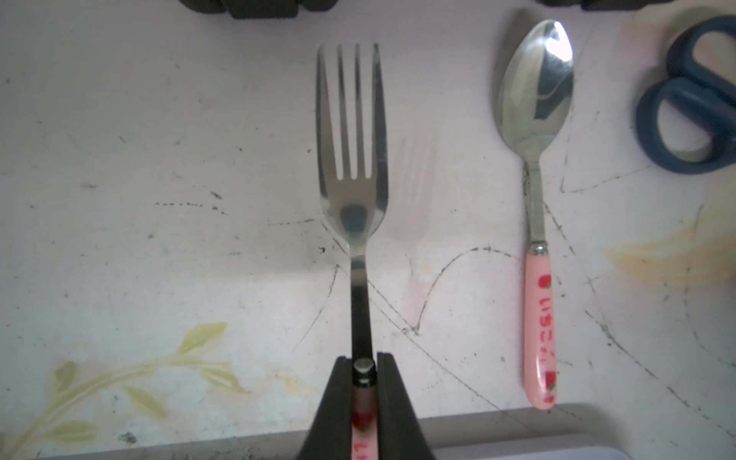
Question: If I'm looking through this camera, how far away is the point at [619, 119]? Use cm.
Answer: Approximately 12.9 cm.

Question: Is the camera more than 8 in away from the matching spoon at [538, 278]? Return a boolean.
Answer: False

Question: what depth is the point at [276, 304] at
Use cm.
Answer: Approximately 13.5 cm.

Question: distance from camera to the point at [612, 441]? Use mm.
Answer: Approximately 154 mm.

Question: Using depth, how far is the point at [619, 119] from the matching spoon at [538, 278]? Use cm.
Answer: Approximately 8.5 cm.

